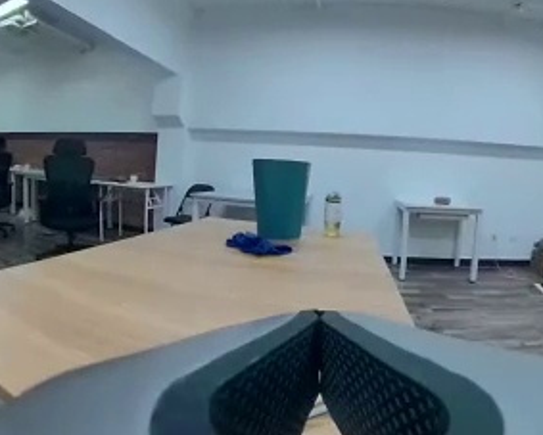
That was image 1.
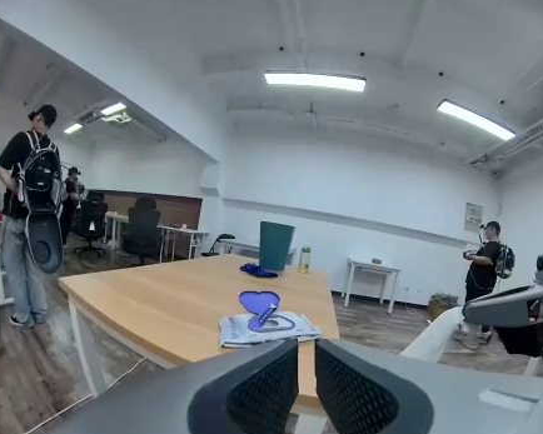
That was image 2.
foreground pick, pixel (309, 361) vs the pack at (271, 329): Pixel (309, 361)
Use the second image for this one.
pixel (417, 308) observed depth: 2.59 m
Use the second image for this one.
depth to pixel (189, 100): 2.59 m
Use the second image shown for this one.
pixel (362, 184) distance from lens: 3.14 m
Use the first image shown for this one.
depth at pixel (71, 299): 0.46 m
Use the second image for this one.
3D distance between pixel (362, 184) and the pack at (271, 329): 3.33 m
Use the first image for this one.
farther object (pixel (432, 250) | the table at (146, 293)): Pixel (432, 250)
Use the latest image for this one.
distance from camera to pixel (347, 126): 3.20 m
